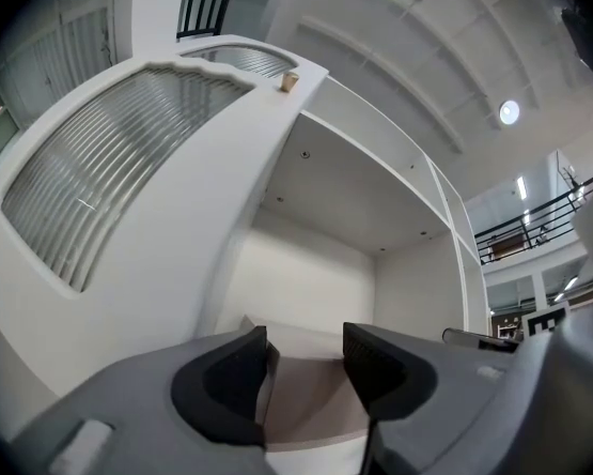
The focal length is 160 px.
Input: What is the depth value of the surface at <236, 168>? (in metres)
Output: Somewhere near 0.101 metres.
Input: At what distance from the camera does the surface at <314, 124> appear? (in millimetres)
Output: 199 millimetres or so.
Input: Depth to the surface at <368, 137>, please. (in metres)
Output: I'd estimate 0.458 metres.
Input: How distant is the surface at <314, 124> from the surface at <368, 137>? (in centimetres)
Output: Close to 37.6 centimetres.
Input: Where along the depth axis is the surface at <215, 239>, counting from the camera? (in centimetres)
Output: Somewhere near 8.0 centimetres.
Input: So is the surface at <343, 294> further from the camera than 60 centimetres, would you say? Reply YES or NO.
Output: NO
